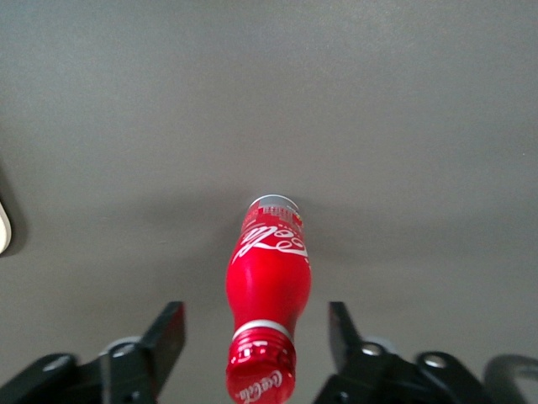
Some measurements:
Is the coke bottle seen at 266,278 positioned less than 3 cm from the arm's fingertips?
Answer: Yep.
